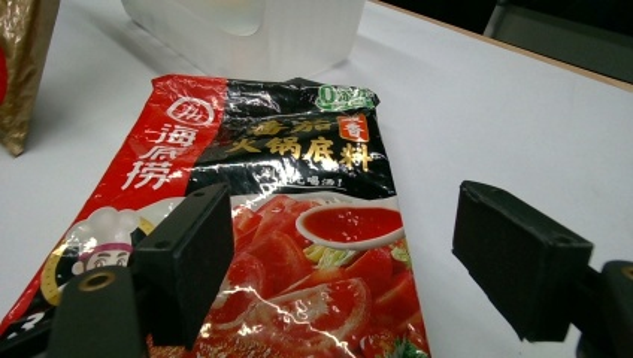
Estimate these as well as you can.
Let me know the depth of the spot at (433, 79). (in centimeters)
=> 30
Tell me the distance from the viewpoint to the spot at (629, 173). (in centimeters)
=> 23
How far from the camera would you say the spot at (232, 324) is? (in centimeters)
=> 10
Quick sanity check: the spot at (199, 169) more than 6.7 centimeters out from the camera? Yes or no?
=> yes
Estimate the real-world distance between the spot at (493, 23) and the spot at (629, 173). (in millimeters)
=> 1532
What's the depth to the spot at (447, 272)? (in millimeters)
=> 161
